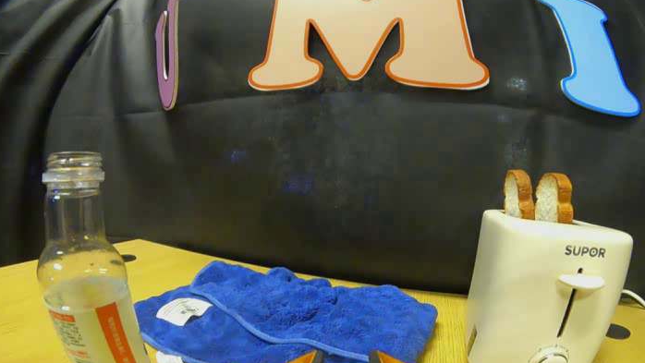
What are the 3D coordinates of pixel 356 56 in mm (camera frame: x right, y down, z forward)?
(48, -226, 426)

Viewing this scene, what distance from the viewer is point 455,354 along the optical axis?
0.800 feet

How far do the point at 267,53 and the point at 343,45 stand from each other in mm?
131

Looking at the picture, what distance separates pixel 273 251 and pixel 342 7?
1.678 feet

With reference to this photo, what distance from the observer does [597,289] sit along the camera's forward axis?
135 mm

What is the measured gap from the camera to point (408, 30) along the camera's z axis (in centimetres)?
40.0

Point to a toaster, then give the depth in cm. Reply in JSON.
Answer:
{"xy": [545, 296], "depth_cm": 15.8}

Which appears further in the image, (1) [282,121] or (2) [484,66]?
(1) [282,121]

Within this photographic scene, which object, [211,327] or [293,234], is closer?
[211,327]

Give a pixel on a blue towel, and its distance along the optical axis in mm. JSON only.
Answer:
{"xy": [294, 321], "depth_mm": 277}

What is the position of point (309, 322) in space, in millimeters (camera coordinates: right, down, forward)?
(-17, 168, 277)

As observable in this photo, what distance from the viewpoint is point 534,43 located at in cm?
33.9

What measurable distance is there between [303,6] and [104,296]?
1.763ft

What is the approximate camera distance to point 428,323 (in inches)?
10.90

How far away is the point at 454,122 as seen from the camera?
1.293 feet

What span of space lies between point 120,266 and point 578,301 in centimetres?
32.9

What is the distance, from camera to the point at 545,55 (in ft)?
1.095

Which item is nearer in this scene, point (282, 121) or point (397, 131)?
point (397, 131)

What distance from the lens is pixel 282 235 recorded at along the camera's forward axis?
20.17 inches
